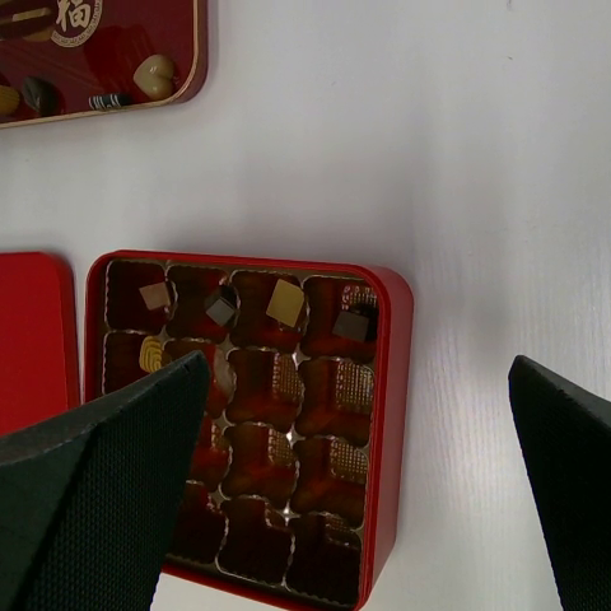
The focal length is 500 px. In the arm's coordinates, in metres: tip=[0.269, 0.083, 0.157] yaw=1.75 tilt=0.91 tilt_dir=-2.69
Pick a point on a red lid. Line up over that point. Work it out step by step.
Red lid: pixel (17, 357)
Going straight down, the gripper lands at: (443, 334)
Gap right in the picture ≈ -0.323 m
Gap up in the picture ≈ -0.025 m
Picture right, in the arm's axes = (cos(yaw), sin(yaw)) = (cos(1.75), sin(1.75)) = (-0.178, 0.984)
Picture up, in the arm's axes = (-sin(yaw), cos(yaw)) = (-0.984, -0.178)
Move = gap right × picture right + gap up × picture up = -0.323 × (-0.178, 0.984) + (-0.025) × (-0.984, -0.178) = (0.082, -0.313) m
New position = tip + move = (0.269, 0.083) + (0.082, -0.313) = (0.351, -0.230) m
Length of the move = √(0.082² + (-0.313)²) = 0.324 m
Lined up before the move (within 0.02 m)? 0.324 ≥ 0.02, so no
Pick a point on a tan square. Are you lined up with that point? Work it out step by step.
Tan square: pixel (285, 304)
Going straight down, the gripper lands at: (443, 334)
Gap right in the picture ≈ -0.088 m
Gap up in the picture ≈ 0.017 m
Picture right, in the arm's axes = (cos(yaw), sin(yaw)) = (cos(1.75), sin(1.75)) = (-0.178, 0.984)
Picture up, in the arm's axes = (-sin(yaw), cos(yaw)) = (-0.984, -0.178)
Move = gap right × picture right + gap up × picture up = -0.088 × (-0.178, 0.984) + 0.017 × (-0.984, -0.178) = (-0.001, -0.090) m
New position = tip + move = (0.269, 0.083) + (-0.001, -0.090) = (0.268, -0.007) m
Length of the move = √((-0.001)² + (-0.090)²) = 0.090 m
Lined up (within 0.02 m)? 0.090 ≥ 0.02, so no
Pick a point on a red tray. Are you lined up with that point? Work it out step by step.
Red tray: pixel (133, 31)
Going straight down, the gripper lands at: (443, 334)
Gap right in the picture ≈ -0.211 m
Gap up in the picture ≈ 0.203 m
Picture right, in the arm's axes = (cos(yaw), sin(yaw)) = (cos(1.75), sin(1.75)) = (-0.178, 0.984)
Picture up, in the arm's axes = (-sin(yaw), cos(yaw)) = (-0.984, -0.178)
Move = gap right × picture right + gap up × picture up = -0.211 × (-0.178, 0.984) + 0.203 × (-0.984, -0.178) = (-0.162, -0.244) m
New position = tip + move = (0.269, 0.083) + (-0.162, -0.244) = (0.107, -0.161) m
Length of the move = √((-0.162)² + (-0.244)²) = 0.293 m
Lined up (within 0.02 m)? 0.293 ≥ 0.02, so no
